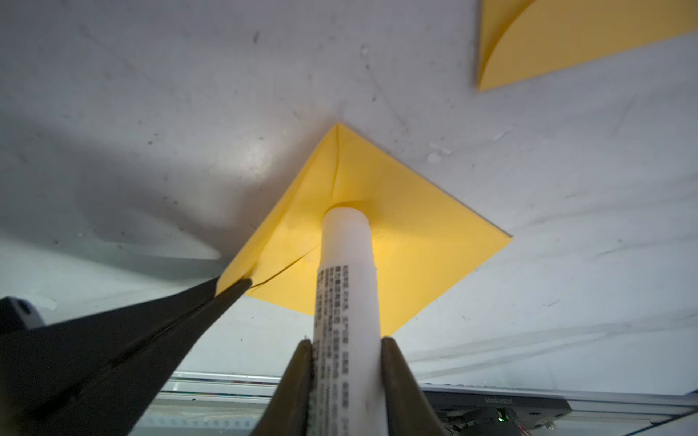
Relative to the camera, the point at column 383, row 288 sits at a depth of 15.0 centimeters.
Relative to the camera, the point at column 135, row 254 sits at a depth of 12.6 centimeters.
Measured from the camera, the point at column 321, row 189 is 10.8 centimeters away.
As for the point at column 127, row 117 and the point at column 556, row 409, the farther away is the point at column 556, row 409.
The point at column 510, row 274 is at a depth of 14.9 centimeters.
